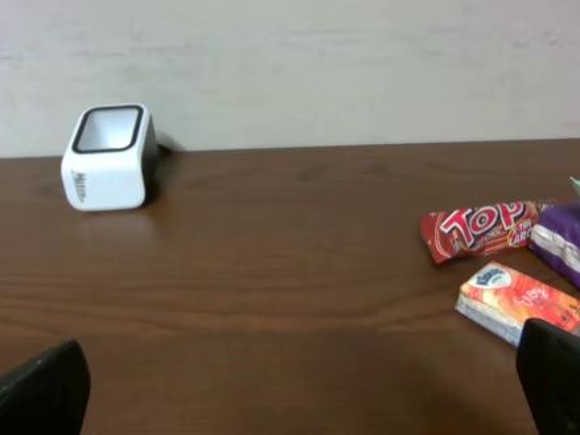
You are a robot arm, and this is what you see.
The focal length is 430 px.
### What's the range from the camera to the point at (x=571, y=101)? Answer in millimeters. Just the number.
572

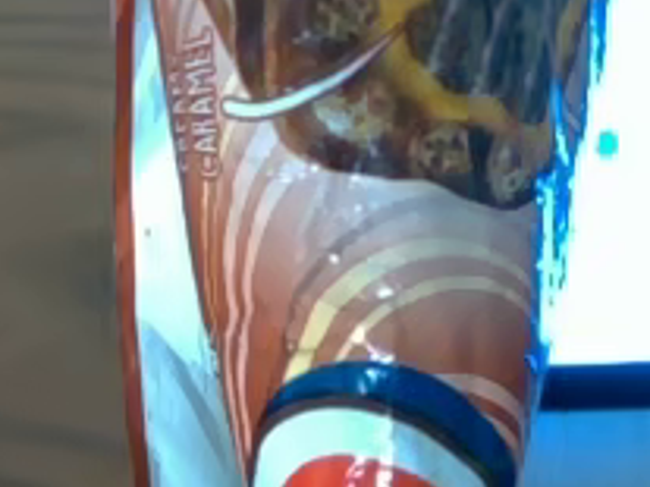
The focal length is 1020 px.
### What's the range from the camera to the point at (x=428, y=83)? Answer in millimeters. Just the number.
67

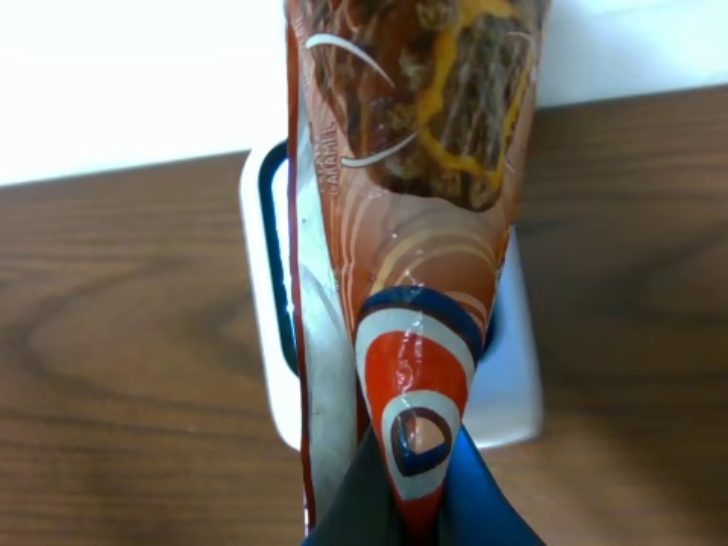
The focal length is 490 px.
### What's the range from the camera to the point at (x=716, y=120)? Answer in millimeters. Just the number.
227

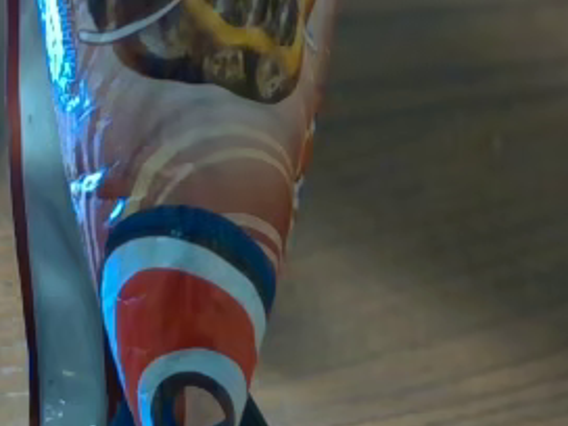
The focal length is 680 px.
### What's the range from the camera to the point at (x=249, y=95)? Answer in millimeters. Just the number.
67

